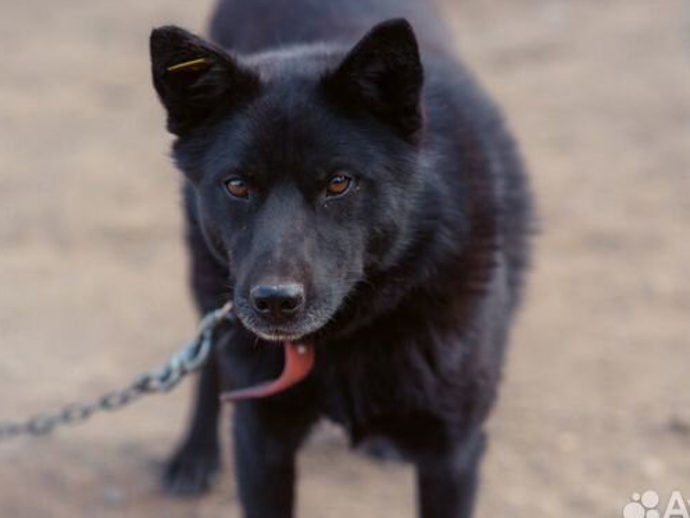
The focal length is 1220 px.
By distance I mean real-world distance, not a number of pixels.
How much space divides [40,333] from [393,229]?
2.62 meters

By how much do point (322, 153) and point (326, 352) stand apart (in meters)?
0.55

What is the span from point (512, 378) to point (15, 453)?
1750mm

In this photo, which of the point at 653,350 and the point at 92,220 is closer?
the point at 653,350

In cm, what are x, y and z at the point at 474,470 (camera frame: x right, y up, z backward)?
(33, -53, -309)

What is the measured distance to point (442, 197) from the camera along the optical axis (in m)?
2.85

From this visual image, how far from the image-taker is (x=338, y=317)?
112 inches

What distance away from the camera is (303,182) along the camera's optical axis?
8.53 ft

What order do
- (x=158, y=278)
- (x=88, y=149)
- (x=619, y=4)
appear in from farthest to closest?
(x=619, y=4), (x=88, y=149), (x=158, y=278)

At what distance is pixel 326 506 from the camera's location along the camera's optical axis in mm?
3828

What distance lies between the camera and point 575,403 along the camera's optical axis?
13.9 feet

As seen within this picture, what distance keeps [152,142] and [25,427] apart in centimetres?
351

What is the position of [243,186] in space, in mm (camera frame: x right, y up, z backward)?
(-220, 157, -2646)

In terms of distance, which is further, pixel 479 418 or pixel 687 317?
pixel 687 317

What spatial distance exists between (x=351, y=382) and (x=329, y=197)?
52 cm

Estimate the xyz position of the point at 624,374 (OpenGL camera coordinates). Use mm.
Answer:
(993, -410, -4368)

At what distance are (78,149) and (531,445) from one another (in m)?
3.59

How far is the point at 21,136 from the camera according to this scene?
271 inches

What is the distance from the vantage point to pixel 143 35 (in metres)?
8.57

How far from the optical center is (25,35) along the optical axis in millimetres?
8615

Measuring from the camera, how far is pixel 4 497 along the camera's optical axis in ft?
12.3

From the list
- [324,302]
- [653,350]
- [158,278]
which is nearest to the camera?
[324,302]

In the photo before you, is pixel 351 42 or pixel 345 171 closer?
pixel 345 171
